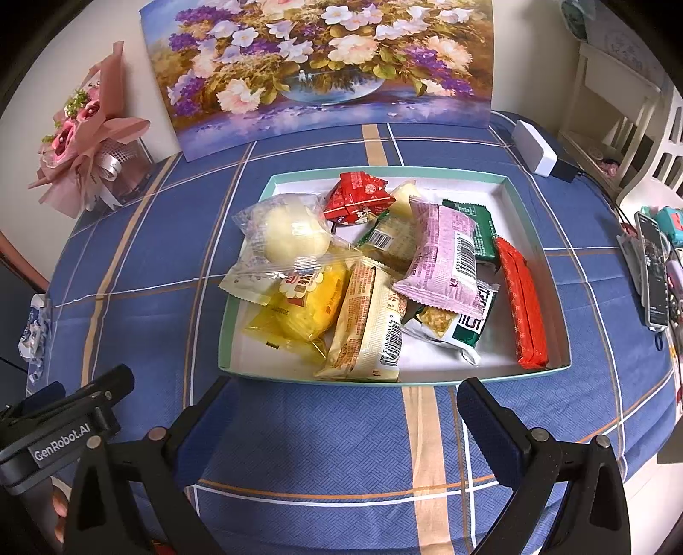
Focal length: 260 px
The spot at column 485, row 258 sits 20.8cm from the camera.
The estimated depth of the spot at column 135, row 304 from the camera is 26.1cm.
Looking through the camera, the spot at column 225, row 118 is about 34.6cm away.
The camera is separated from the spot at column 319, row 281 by 18.4cm.
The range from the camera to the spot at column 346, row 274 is 20.7cm.
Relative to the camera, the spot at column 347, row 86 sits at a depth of 31.9cm.
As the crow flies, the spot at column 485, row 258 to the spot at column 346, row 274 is 12.4cm.
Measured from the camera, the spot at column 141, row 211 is 35.7cm away.
